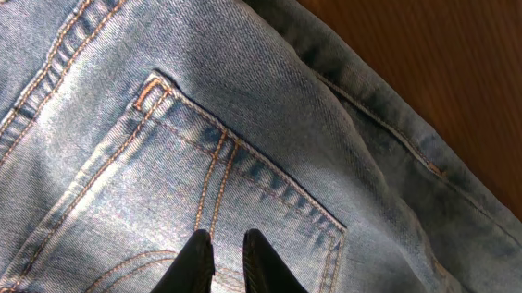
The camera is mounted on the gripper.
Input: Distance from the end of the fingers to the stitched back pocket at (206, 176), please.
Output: 29 millimetres.
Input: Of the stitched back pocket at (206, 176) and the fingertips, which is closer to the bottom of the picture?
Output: The fingertips.
